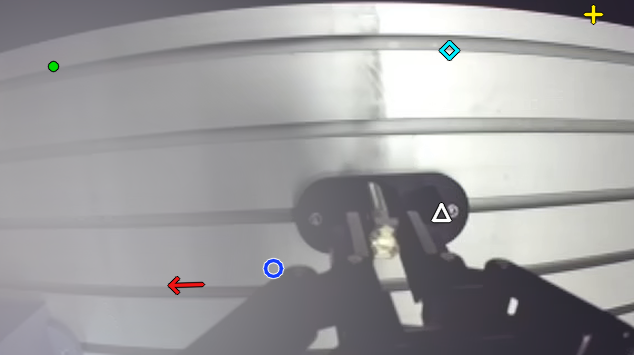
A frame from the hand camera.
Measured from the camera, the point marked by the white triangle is 9.4 inches away.
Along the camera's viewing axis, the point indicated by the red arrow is 10.3 inches out.
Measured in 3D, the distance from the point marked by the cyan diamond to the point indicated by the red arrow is 9.1 inches.
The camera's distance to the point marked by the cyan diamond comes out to 9.4 inches.
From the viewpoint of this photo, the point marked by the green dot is 9.2 inches away.
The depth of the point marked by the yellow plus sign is 9.3 inches.
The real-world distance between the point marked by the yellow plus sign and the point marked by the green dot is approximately 14.5 inches.
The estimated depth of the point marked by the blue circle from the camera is 10.3 inches.
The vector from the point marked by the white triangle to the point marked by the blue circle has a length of 4.3 inches.
